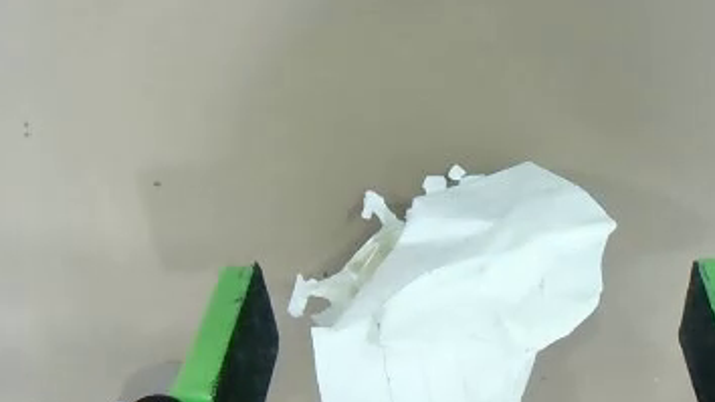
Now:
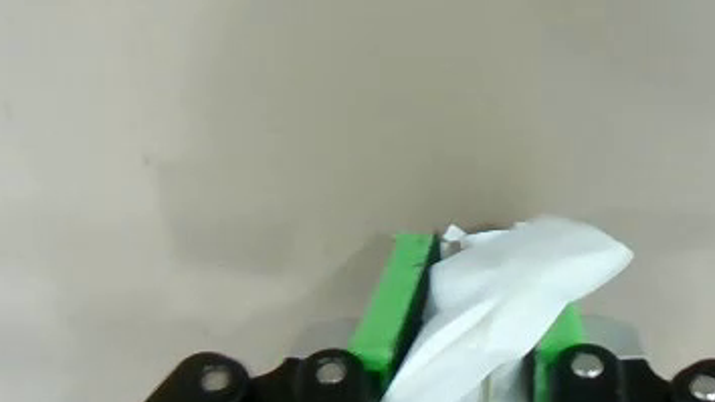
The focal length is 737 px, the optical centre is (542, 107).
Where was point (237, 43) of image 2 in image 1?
[250, 79]
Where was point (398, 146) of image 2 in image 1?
[396, 181]
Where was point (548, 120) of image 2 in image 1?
[535, 161]
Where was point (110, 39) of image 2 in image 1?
[130, 69]
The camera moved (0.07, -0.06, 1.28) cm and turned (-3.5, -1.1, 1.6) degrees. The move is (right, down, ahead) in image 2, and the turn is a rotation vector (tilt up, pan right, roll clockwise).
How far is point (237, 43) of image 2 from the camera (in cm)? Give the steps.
Match in image 1: (250, 79)
Lens distortion: too large to triangulate
Estimated depth ~ 13.6 cm
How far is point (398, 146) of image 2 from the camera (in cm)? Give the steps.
Match in image 1: (396, 181)
Lens distortion: small
With the camera's turn undone = (396, 181) rotated by (3.5, 1.1, -1.6) degrees = (413, 139)
Disparity in x = 413 - 398 = 15 px
Pixels from centre = 413 - 542 = -129 px
Depth = (focal length * move right - pixels from centre * move ahead) / disparity = (737 * 0.07 - (-129) * 1.28) / 15 = (51.59 - (-165.12)) / 15 = 216.71 / 15 = 14.4 cm
